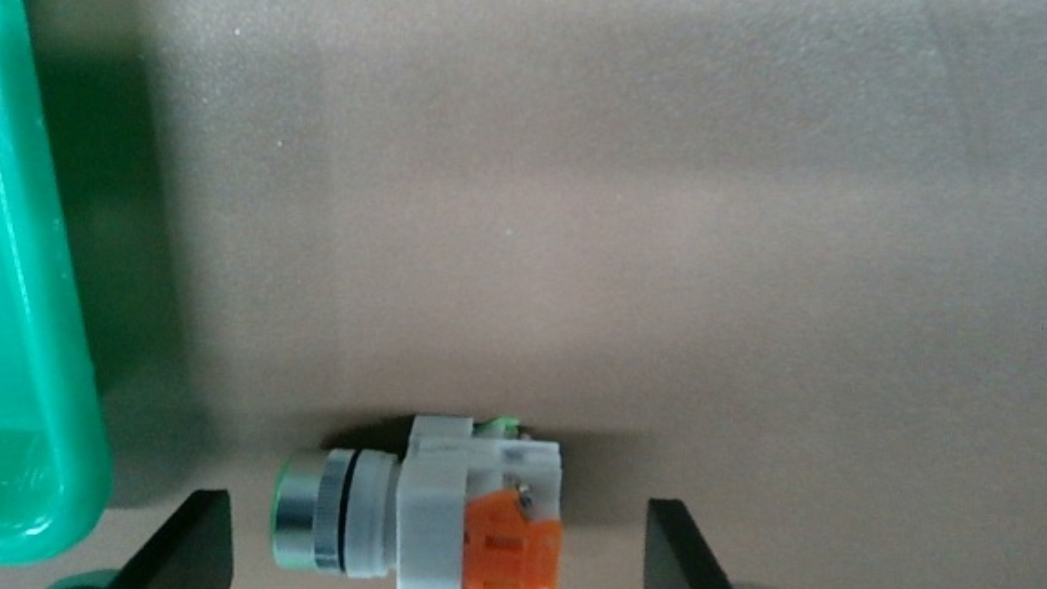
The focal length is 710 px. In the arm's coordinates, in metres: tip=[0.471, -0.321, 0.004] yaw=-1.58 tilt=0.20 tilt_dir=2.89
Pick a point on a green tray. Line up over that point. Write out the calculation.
Green tray: at (2, 464)
Spot straight below the gripper: (439, 539)
Gap right in the image ≈ -0.102 m
Gap up in the image ≈ 0.019 m
Image right, in the arm's axes = (cos(yaw), sin(yaw)) = (cos(-1.58), sin(-1.58)) = (-0.009, -1.000)
Image up, in the arm's axes = (-sin(yaw), cos(yaw)) = (1.000, -0.009)
Move = gap right × image right + gap up × image up = -0.102 × (-0.009, -1.000) + 0.019 × (1.000, -0.009) = (0.020, 0.102) m
Target = tip + move = (0.471, -0.321) + (0.020, 0.102) = (0.491, -0.219) m
Distance to move = √(0.020² + 0.102²) = 0.104 m
Lined up to begin with (within 0.02 m)? 0.104 ≥ 0.02, so no
